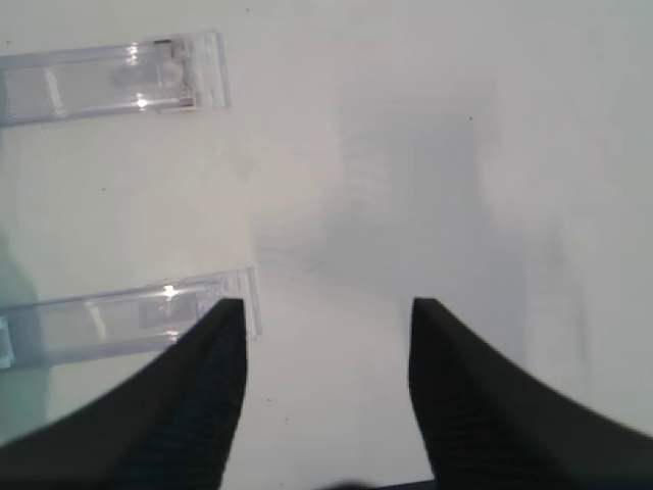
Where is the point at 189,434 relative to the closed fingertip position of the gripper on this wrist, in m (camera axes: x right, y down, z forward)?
(-0.021, 0.006, -0.046)

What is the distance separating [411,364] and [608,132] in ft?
0.746

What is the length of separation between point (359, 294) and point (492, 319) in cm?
7.8

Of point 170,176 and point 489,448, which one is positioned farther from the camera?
point 170,176

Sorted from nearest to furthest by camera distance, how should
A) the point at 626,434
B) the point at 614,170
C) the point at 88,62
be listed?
the point at 626,434 → the point at 88,62 → the point at 614,170

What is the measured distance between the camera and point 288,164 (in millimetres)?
266

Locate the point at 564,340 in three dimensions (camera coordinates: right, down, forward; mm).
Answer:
(136, 64, 289)

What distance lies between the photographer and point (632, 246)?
0.287 m

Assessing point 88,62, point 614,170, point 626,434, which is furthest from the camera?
point 614,170

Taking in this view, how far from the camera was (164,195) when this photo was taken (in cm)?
26.2

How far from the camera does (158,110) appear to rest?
0.258 m

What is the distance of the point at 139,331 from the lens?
268 millimetres

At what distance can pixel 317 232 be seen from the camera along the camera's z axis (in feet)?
0.890

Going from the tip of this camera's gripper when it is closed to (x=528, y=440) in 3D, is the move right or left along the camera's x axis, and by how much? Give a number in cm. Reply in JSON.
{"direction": "right", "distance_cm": 2.5}

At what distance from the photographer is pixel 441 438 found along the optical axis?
0.097m

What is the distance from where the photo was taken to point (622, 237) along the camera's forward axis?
0.286 meters

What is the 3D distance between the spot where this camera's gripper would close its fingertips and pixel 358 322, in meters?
0.158

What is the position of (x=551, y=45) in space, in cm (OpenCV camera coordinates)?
(12.0, -10.0, 27.2)

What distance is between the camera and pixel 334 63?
0.263 metres

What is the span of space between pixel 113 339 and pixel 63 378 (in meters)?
0.033

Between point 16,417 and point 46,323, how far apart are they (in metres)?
0.054

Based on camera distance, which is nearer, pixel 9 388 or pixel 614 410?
pixel 9 388

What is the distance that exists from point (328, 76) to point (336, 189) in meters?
0.060

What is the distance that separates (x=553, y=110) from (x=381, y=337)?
15.7cm

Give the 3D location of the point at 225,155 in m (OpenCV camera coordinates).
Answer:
(-0.054, -0.039, 0.263)

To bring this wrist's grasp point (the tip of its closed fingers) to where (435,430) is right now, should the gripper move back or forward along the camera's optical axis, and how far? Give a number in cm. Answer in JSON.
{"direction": "back", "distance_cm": 2.1}
